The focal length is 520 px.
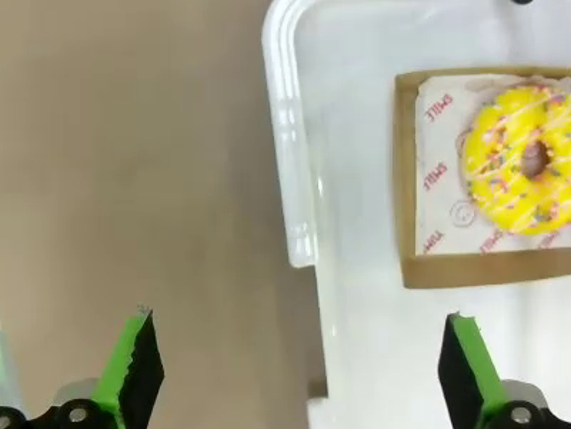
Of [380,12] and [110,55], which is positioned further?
[110,55]

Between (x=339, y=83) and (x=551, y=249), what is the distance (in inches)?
7.22

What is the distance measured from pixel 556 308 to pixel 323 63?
240 millimetres

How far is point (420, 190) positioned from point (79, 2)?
26.2 centimetres

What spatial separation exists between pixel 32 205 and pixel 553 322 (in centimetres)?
39.0

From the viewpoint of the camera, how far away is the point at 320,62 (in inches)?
12.11

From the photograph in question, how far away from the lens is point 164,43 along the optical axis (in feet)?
1.04

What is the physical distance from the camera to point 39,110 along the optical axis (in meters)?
0.33

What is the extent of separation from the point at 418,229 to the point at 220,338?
156mm

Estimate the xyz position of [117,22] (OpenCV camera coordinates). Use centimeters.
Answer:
(-11.2, -12.7, 31.6)

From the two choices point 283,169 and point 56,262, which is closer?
point 283,169

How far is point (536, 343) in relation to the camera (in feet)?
1.14

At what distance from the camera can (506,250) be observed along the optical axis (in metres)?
0.33

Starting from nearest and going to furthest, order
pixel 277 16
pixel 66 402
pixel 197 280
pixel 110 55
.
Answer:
pixel 66 402, pixel 277 16, pixel 110 55, pixel 197 280

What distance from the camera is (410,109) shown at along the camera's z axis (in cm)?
30.8

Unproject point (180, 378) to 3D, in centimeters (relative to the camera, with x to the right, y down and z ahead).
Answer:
(-7.7, 12.2, 36.7)

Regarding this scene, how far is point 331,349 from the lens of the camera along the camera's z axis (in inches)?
13.44

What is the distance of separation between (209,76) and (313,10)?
0.259 ft

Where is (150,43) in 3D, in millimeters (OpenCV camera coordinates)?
(-88, -111, 318)

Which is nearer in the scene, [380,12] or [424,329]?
[380,12]

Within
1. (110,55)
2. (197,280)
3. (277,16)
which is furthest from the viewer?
(197,280)

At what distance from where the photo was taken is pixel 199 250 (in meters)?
0.35

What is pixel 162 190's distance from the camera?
33.8cm
